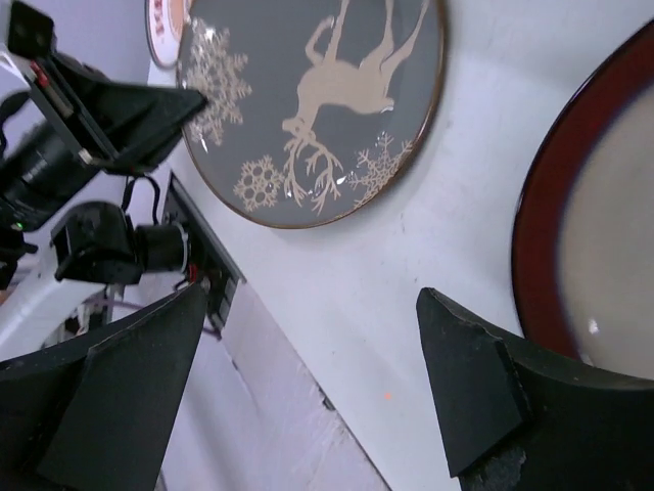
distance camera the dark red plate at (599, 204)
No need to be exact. 17 cm
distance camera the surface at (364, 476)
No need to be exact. 29 cm
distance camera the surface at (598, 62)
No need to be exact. 17 cm
